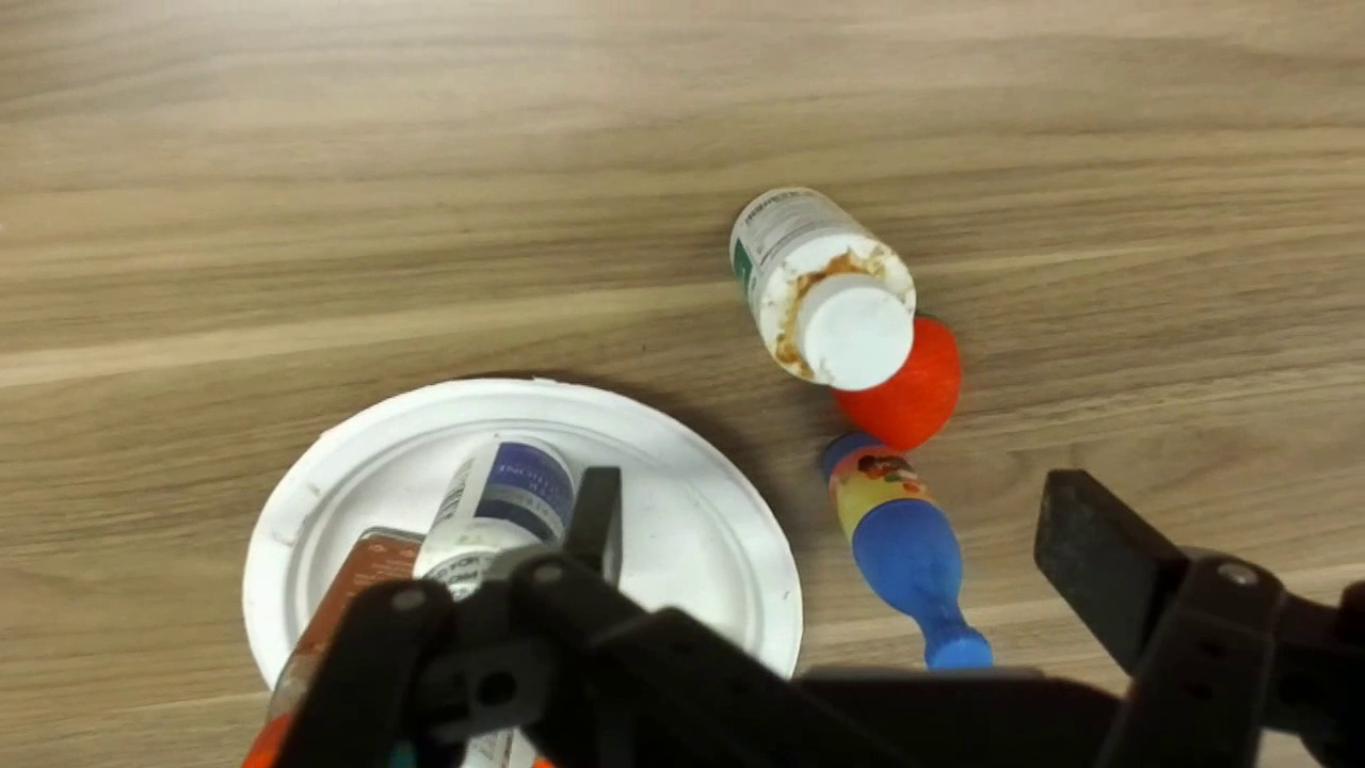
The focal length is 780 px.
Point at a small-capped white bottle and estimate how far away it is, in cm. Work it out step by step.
Position in the image: (826, 284)
Endpoints: (770, 353), (867, 230)
Size in the image = sqrt((867 - 770)^2 + (353 - 230)^2) = 157 px
Real size: about 4.0 cm
Depth = focal length * real size / size in the image = 780 * 4.0 / 157 = 19.9 cm
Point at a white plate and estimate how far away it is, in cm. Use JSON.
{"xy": [708, 563], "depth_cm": 32.2}
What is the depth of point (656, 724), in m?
0.088
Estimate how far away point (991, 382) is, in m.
0.300
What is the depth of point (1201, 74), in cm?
25.8
